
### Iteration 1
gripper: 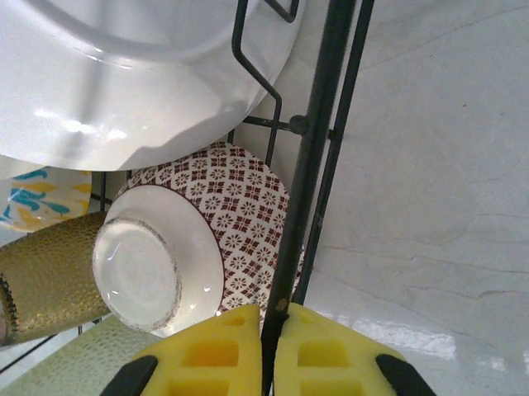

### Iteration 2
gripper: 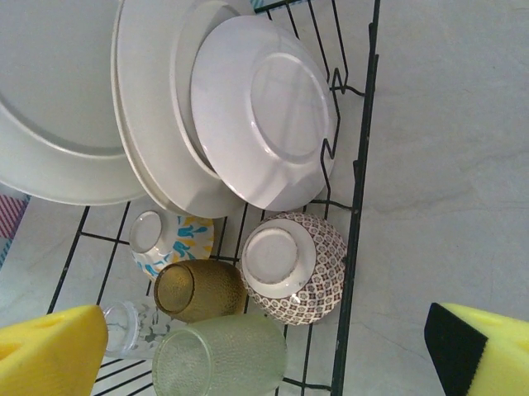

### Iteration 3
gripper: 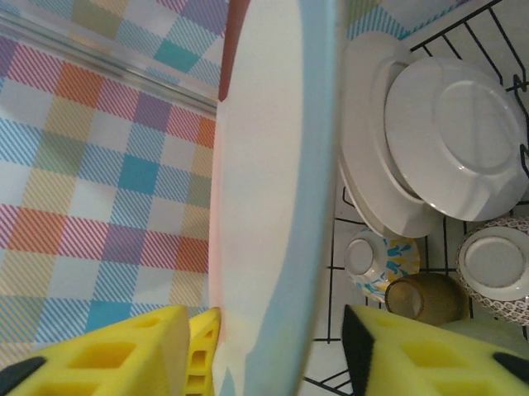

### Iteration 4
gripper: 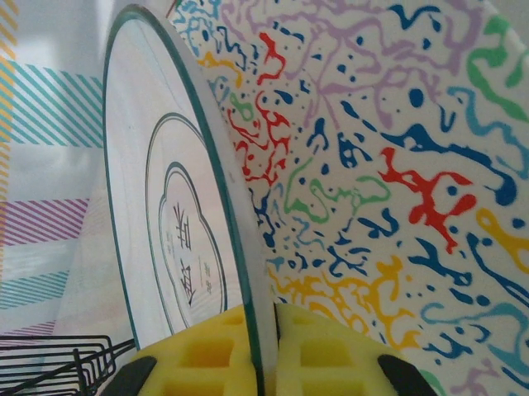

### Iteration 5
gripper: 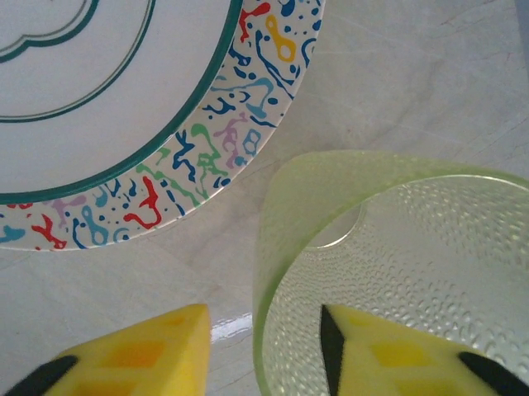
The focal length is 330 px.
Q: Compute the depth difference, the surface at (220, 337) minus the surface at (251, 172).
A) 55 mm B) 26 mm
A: B
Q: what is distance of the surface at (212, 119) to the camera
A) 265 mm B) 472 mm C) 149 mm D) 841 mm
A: C
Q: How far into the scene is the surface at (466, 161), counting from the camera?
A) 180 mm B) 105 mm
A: A
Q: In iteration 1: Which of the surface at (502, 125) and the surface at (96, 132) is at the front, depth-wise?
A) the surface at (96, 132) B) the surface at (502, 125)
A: A
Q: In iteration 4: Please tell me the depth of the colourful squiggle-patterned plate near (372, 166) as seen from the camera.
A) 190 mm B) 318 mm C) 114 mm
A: C
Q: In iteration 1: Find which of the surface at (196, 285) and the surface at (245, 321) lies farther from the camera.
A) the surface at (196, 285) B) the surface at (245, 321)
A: A
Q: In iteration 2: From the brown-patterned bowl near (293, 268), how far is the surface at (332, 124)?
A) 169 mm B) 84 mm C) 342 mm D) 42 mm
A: A
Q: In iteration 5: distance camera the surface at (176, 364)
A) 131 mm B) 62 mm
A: B
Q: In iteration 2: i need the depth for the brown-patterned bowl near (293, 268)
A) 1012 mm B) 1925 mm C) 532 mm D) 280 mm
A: D
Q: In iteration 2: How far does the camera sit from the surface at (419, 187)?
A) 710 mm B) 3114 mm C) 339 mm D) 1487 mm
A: C
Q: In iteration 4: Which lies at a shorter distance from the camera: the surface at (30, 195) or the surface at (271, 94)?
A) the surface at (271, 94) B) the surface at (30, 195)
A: A
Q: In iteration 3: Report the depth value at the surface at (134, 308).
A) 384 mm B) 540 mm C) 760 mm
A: C
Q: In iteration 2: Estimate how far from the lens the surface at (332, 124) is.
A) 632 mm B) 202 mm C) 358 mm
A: C
